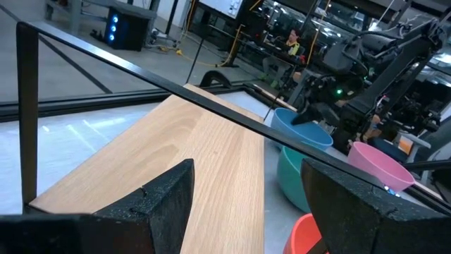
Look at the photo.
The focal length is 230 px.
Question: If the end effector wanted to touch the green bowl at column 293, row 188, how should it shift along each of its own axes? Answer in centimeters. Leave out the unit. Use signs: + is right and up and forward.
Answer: (9.5, -15.9, 21.8)

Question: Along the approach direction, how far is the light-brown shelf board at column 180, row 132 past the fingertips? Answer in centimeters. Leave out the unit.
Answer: 24.3

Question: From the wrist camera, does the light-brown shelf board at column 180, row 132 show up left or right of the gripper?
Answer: left

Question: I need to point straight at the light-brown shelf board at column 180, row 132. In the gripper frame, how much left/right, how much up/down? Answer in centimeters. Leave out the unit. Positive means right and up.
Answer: (-8.6, -7.4)

